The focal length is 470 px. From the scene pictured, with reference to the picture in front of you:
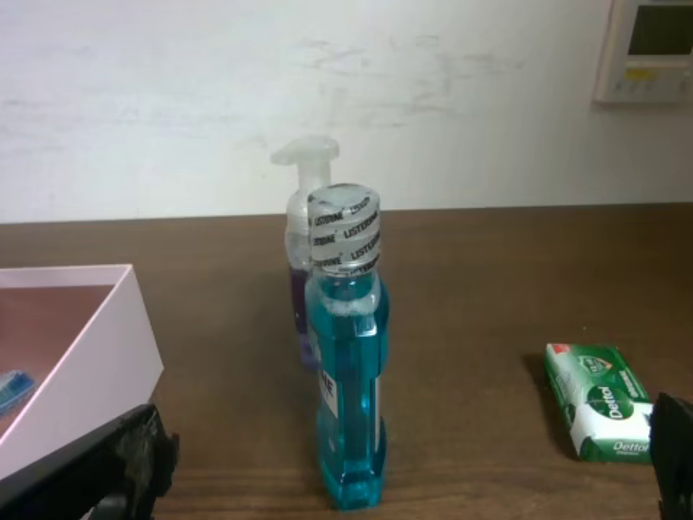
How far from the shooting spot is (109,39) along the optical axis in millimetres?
536

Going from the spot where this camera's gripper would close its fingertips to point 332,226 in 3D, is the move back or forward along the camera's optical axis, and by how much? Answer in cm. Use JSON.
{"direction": "forward", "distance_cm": 9.9}

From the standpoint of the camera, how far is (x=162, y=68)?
55.2cm

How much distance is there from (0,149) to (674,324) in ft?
2.490

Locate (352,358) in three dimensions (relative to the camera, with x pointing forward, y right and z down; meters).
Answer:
(0.210, 0.003, 0.044)

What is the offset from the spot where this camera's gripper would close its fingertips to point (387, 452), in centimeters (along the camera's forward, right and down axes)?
(19.8, 1.8, 8.7)

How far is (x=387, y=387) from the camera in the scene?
1.124ft

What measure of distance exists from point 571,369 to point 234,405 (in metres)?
0.235

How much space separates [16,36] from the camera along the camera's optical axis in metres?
0.534

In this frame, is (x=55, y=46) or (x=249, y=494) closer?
(x=249, y=494)

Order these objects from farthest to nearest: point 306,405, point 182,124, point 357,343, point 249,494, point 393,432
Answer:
point 182,124
point 306,405
point 393,432
point 249,494
point 357,343

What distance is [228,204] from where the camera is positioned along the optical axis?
634mm

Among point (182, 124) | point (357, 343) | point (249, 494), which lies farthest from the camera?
point (182, 124)

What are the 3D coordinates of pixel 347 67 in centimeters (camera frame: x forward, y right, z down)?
(55.2, 0.2, -22.7)

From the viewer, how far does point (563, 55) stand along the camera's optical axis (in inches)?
21.60

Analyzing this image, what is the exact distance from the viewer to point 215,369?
0.371m

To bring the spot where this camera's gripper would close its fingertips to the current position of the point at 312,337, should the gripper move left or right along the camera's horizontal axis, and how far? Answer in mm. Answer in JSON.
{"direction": "left", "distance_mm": 24}

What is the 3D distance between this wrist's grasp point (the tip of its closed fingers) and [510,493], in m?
0.215

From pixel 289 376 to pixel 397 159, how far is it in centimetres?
34.9

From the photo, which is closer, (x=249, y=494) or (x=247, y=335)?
(x=249, y=494)

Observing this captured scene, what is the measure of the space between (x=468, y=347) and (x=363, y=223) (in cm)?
22.3

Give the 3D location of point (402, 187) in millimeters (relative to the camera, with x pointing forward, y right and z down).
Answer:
(628, 76, -98)

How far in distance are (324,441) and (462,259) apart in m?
0.307

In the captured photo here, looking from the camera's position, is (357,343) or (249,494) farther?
(249,494)

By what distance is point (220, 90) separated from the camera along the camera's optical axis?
56.4 cm

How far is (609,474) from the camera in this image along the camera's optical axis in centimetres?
26.8

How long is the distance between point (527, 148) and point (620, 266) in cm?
20.4
